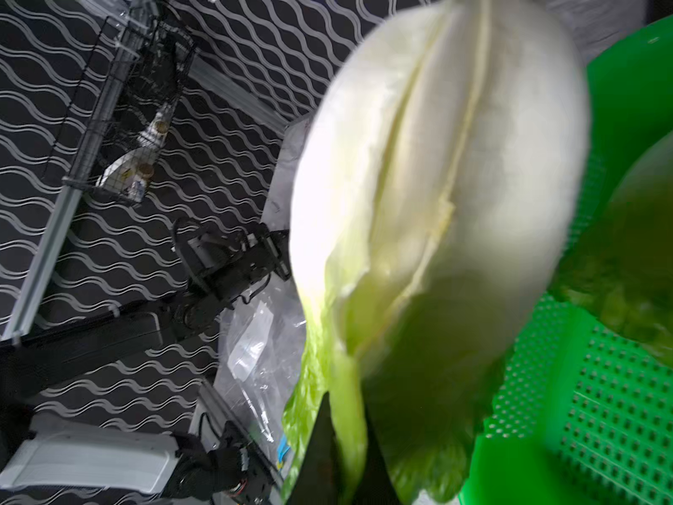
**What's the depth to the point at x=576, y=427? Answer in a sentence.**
The point at x=576, y=427 sits 24.1 cm from the camera.

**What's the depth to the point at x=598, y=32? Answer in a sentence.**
The point at x=598, y=32 sits 29.9 cm from the camera.

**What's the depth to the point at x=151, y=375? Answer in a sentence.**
The point at x=151, y=375 sits 72.6 cm from the camera.

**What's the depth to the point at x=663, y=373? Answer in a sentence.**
The point at x=663, y=373 sits 20.8 cm from the camera.

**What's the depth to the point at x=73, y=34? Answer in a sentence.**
The point at x=73, y=34 sits 59.7 cm from the camera.

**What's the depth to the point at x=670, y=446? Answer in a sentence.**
The point at x=670, y=446 sits 20.0 cm from the camera.

